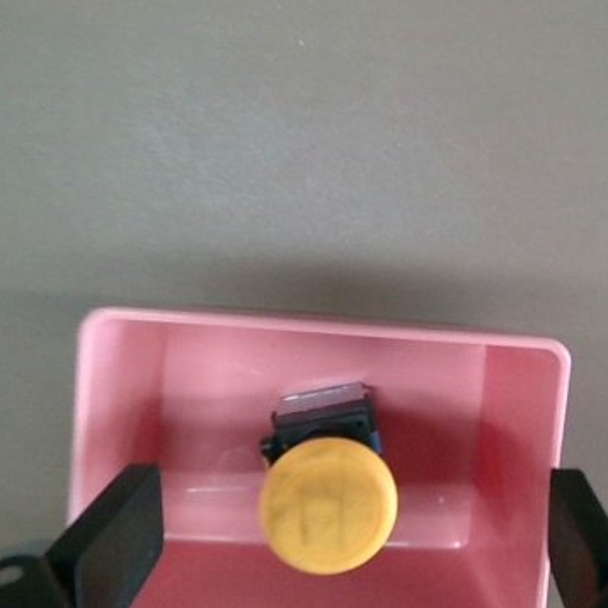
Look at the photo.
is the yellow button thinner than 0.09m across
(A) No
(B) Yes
B
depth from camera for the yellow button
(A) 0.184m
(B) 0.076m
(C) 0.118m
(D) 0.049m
A
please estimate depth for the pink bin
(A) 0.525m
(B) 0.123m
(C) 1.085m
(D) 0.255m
D
